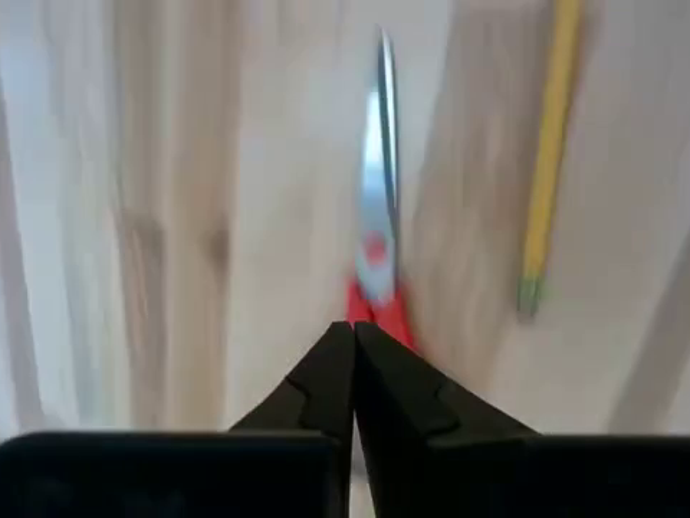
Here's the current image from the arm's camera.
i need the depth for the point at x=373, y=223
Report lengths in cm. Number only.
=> 20.0
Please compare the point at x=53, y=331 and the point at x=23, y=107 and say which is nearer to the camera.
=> point at x=23, y=107
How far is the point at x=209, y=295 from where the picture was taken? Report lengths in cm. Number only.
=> 25.1
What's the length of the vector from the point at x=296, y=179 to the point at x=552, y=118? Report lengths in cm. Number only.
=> 10.3
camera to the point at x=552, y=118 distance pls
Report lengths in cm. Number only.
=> 16.2
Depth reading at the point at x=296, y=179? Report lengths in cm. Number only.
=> 20.8
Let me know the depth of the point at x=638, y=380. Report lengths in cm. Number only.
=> 17.8
